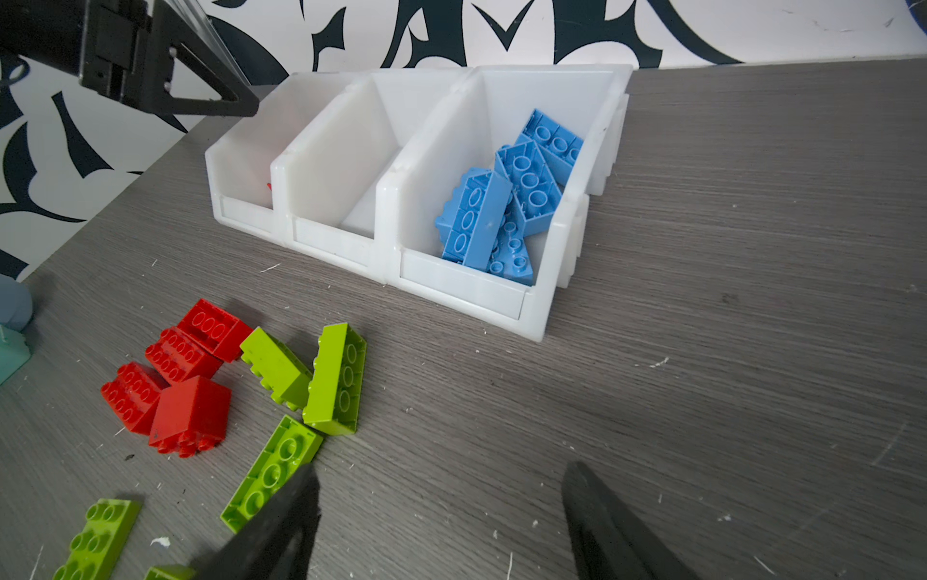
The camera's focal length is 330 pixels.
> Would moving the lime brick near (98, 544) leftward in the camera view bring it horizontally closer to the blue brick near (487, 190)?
no
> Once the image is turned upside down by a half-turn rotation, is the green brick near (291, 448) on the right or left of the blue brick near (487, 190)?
right
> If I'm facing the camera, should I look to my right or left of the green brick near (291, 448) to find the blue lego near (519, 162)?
left
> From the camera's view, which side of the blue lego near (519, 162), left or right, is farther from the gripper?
right
